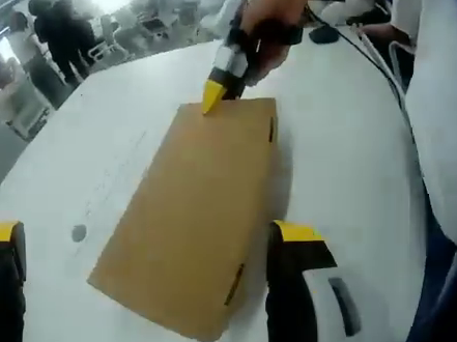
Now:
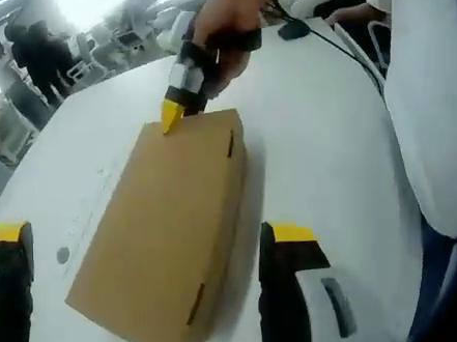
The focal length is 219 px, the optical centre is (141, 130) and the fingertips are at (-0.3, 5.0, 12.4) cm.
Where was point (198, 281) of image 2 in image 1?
[237, 262]
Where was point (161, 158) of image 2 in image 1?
[199, 138]
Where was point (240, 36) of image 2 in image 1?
[286, 29]
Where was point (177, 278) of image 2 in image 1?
[215, 258]
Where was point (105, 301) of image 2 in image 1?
[135, 281]
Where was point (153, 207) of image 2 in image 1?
[192, 186]
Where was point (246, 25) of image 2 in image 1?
[292, 19]
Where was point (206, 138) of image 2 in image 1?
[244, 123]
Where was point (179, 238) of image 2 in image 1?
[218, 218]
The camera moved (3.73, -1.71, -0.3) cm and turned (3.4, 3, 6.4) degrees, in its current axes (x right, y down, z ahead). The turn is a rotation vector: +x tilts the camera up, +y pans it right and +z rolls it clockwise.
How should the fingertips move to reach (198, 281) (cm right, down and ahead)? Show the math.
Match in image 1: (237, 262)
Lens distortion: too large to triangulate
Estimated depth ~ 15.2 cm
Right of the camera ~ 4.9 cm
Down from the camera ~ 13.1 cm
Offset = (right, down, depth) - fingertips = (4.9, 13.1, 15.2) - (-0.3, 5.0, 12.4) = (5.2, 8.1, 2.8) cm
Would the fingertips close on that exact spot? no
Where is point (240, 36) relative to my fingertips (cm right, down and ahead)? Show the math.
Match in image 1: (286, 29)
Lens distortion: too large to triangulate
Estimated depth ~ 25.8 cm
Right of the camera ~ 13.6 cm
Down from the camera ~ -12.8 cm
Offset = (right, down, depth) - fingertips = (13.6, -12.8, 25.8) - (-0.3, 5.0, 12.4) = (13.9, -17.8, 13.4) cm
Would the fingertips close on that exact spot? no
